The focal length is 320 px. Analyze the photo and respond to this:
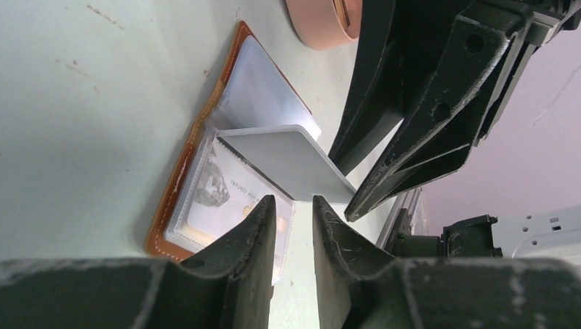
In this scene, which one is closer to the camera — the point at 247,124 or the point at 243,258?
the point at 243,258

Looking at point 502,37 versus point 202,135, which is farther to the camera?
point 202,135

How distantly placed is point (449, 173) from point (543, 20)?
0.291ft

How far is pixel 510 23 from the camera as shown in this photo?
0.115 m

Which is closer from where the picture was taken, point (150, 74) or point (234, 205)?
point (150, 74)

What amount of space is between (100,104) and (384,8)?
134 millimetres

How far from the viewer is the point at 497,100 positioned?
0.162 m

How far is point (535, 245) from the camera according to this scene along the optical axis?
0.349 metres

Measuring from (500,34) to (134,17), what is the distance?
15.5cm

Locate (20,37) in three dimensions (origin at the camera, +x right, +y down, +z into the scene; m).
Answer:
(-0.093, -0.044, 0.109)

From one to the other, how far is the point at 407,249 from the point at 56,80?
450 mm

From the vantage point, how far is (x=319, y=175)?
17.6 centimetres

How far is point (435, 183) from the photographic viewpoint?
72.8cm

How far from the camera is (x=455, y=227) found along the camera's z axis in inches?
17.10

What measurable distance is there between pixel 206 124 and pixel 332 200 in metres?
0.091

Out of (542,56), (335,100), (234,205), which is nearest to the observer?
(234,205)

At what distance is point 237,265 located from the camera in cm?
7.0

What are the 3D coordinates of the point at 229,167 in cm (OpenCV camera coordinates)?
(-3.4, 0.2, 17.7)

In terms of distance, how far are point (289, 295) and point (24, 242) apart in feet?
0.568

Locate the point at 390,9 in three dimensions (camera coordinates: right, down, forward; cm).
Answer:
(4.8, -7.4, 14.7)

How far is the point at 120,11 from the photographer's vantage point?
0.462ft

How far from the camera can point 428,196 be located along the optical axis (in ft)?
2.451

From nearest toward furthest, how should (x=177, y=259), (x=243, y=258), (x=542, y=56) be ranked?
(x=243, y=258), (x=177, y=259), (x=542, y=56)
